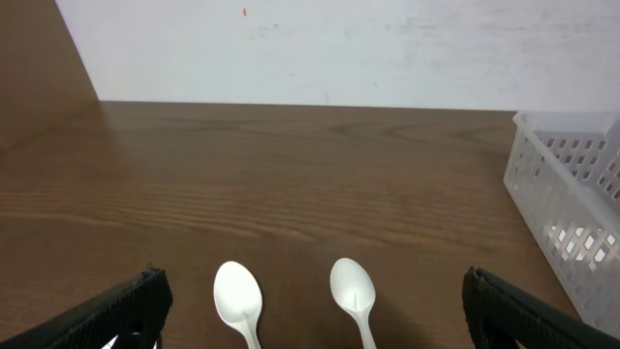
How far away from the fingertips is the white basket located at <563, 171>? Use m. Return JSON.
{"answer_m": 0.278}
Along the approach direction, how far is the spoon located at <237, 296> past the fingertips? Use m. Return JSON.
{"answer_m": 0.123}
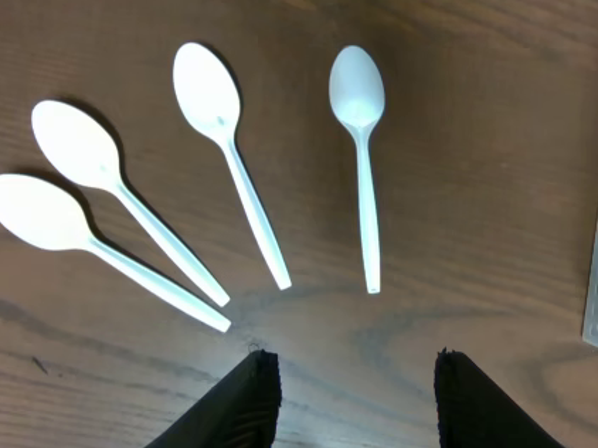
How far away from the fingertips is the white handle located at <155, 282>? Use m. Return JSON.
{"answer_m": 0.233}
Along the approach direction, how far is the white plastic spoon located at <75, 142> past the fingertips? Use m. Return JSON.
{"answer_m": 0.210}
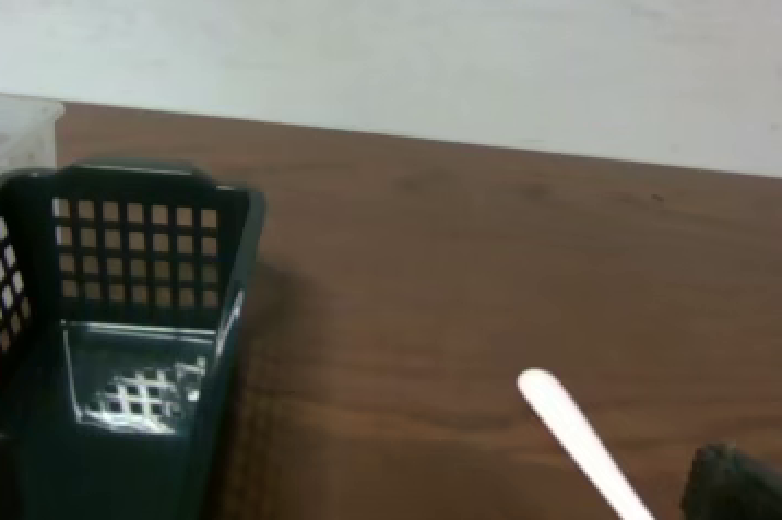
How far away from the fingertips is the black basket located at <53, 331>? Use m. Return JSON.
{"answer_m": 0.318}
Along the approach direction, how far is the white fork located at <538, 385> past the fingertips? Use m. Return JSON.
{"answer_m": 0.223}
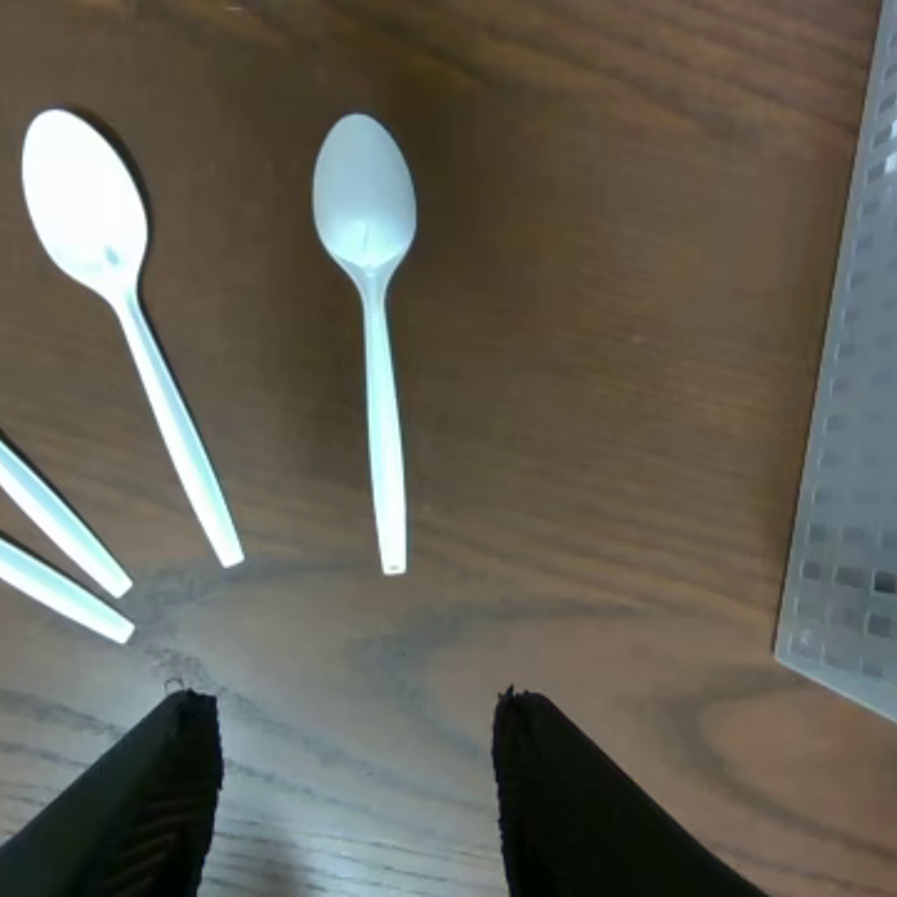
How far away from the fingertips is the white handle located at <23, 484>? Use m. Return JSON.
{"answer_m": 0.221}
